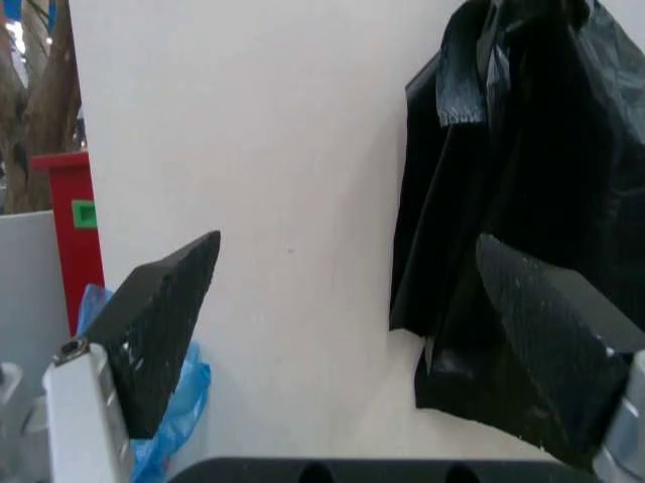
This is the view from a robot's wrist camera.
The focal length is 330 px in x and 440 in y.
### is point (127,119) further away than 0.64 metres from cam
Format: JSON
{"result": false}

